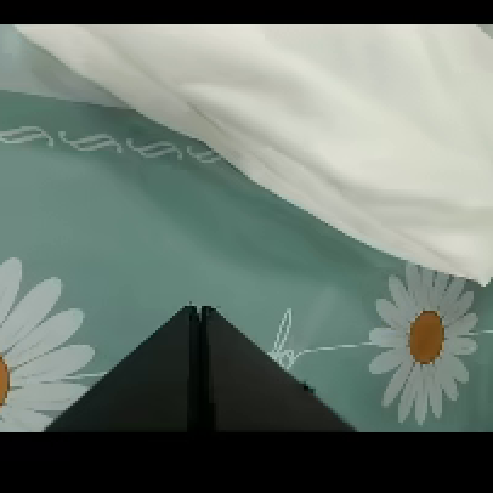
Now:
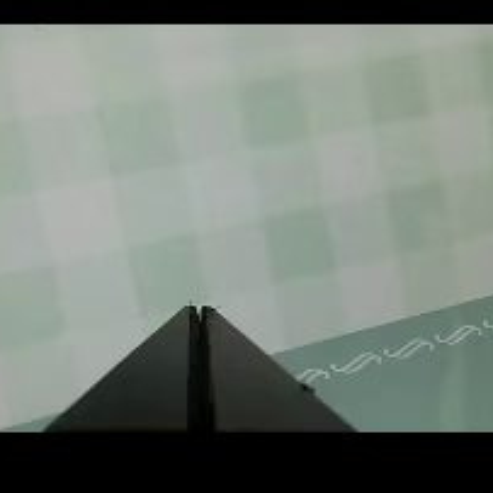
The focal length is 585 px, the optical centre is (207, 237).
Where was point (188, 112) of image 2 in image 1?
out of view
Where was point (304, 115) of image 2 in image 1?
out of view
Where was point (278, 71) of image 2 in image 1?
out of view
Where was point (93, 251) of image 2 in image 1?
out of view
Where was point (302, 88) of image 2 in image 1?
out of view
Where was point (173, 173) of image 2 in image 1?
out of view
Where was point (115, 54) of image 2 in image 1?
out of view
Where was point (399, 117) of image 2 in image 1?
out of view
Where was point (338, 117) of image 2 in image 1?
out of view
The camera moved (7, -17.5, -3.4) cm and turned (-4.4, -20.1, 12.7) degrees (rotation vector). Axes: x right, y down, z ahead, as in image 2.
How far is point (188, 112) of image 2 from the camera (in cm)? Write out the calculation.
Same point in image 1: out of view, so can't triangulate
Depth: about 31.8 cm
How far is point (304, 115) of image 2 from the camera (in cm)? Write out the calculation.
Same point in image 1: out of view, so can't triangulate
Depth: about 33.2 cm
